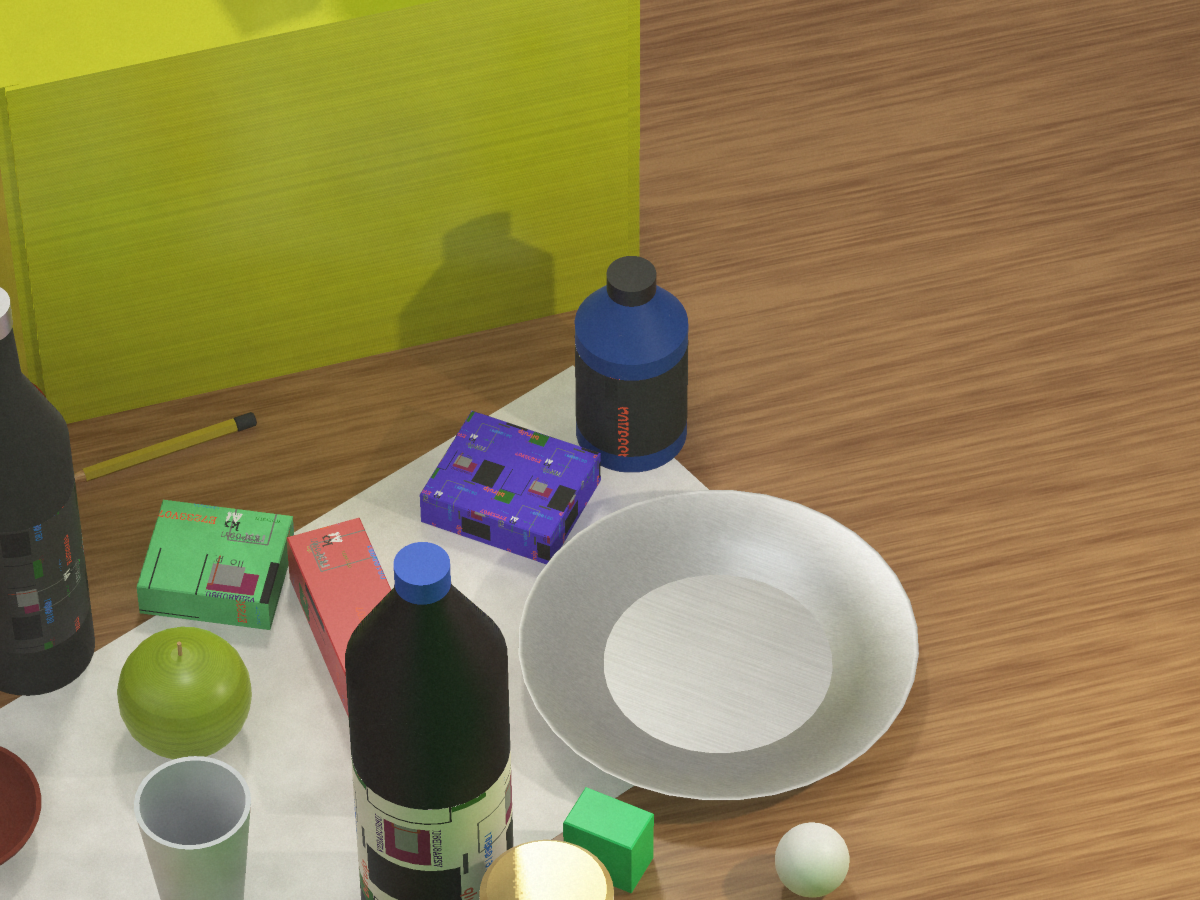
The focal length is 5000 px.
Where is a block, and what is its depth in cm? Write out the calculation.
Pixel: (612, 835)
Endpoints: (570, 811), (651, 860)
Span in pixels = sqrt((651 - 570)^2 + (860 - 811)^2) = 95 px
Actual span ≈ 5.7 cm
Depth = focal length * actual span / span in pixels = 5000 * 5.7 / 95 = 300.0 cm
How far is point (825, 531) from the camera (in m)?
3.029
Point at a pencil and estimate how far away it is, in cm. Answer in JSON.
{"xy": [166, 447], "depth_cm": 309.5}
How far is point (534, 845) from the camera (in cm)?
276.4
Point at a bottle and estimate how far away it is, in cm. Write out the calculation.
Pixel: (631, 370)
Endpoints: (575, 364), (687, 364)
Span in pixels = 687 - 575 = 112 px
Actual span ≈ 6.8 cm
Depth = focal length * actual span / span in pixels = 5000 * 6.8 / 112 = 303.6 cm
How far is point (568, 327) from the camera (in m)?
3.171
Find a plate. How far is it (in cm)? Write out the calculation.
Pixel: (718, 645)
Endpoints: (519, 645), (917, 645)
Span in pixels = 917 - 519 = 398 px
Actual span ≈ 23.6 cm
Depth = focal length * actual span / span in pixels = 5000 * 23.6 / 398 = 296.5 cm
